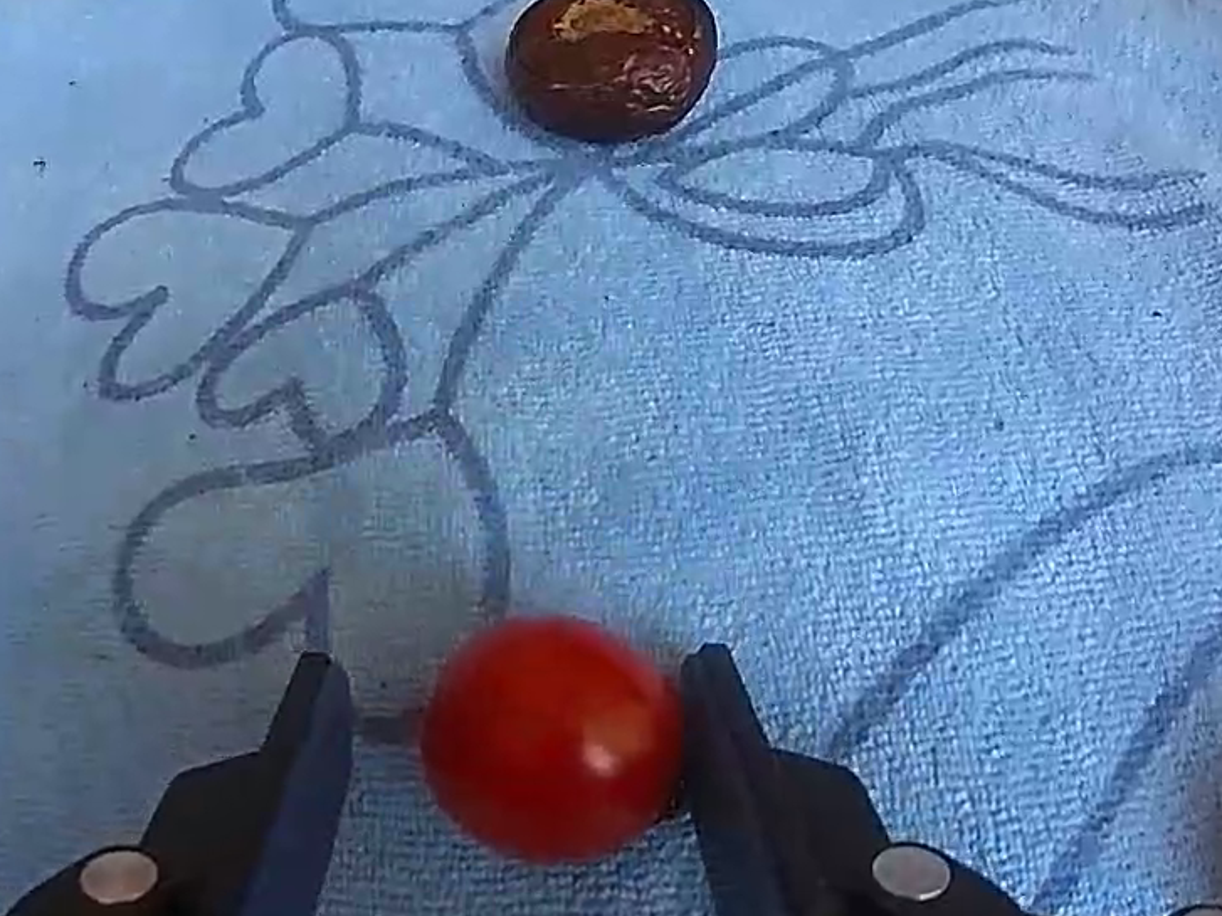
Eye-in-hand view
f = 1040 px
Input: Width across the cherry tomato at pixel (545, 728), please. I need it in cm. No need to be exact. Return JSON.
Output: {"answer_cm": 3}
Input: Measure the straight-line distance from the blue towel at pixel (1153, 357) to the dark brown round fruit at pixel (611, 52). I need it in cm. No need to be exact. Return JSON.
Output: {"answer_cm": 11}
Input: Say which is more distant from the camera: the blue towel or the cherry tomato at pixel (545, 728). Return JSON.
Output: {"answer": "blue towel"}
